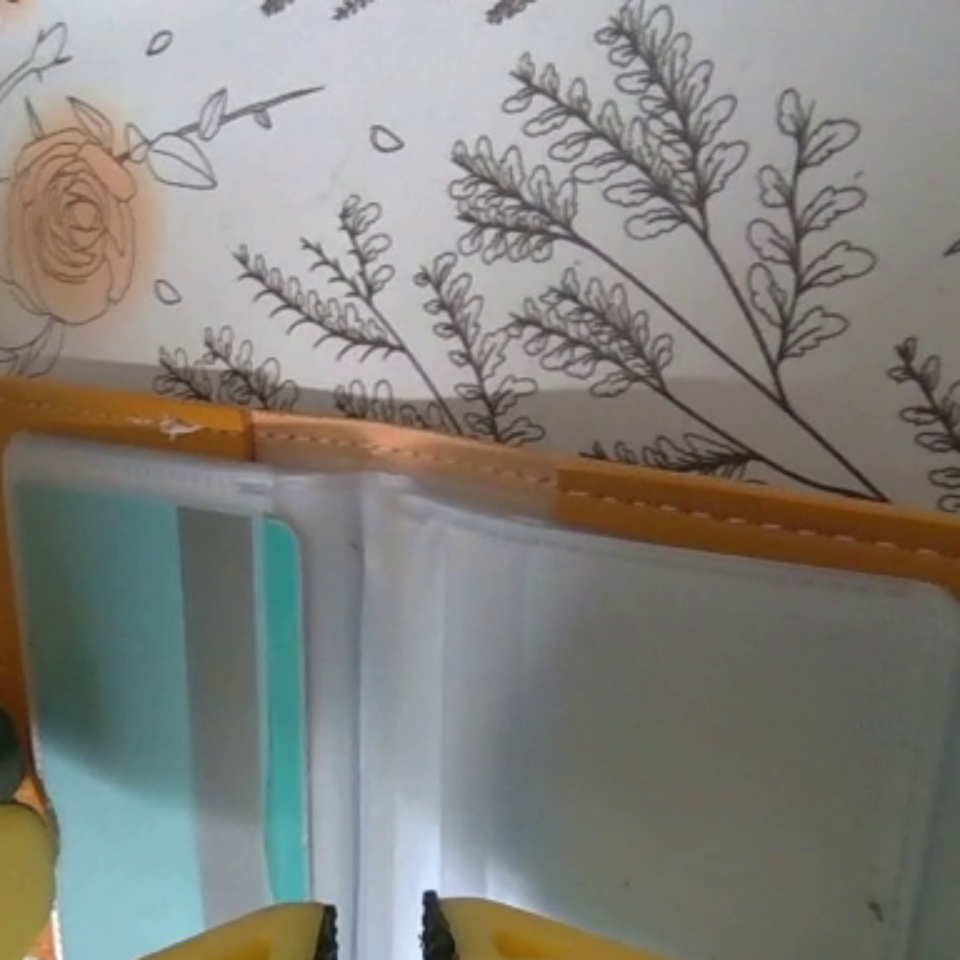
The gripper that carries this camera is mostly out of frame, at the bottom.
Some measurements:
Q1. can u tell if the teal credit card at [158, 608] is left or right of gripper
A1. left

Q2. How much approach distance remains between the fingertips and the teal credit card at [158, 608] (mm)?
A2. 44

